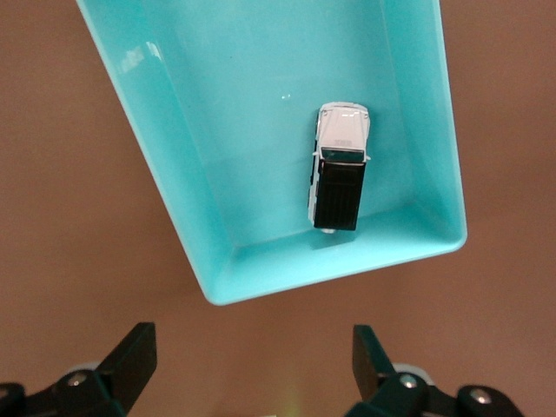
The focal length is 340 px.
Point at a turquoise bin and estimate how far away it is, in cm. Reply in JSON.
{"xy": [222, 82], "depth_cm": 34.3}
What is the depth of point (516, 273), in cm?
40.6
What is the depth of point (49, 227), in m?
0.41
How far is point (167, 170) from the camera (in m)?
0.29
